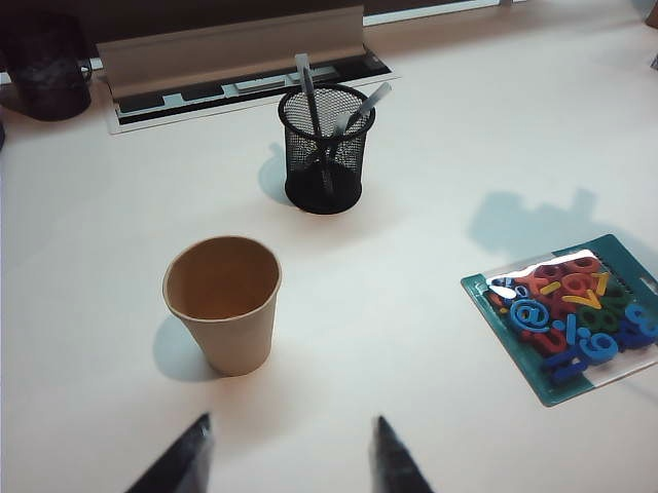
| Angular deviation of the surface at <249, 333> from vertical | 7° |
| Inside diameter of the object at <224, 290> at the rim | 69 millimeters |
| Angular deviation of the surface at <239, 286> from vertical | 6° |
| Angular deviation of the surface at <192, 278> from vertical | 7° |
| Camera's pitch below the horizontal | 49° |
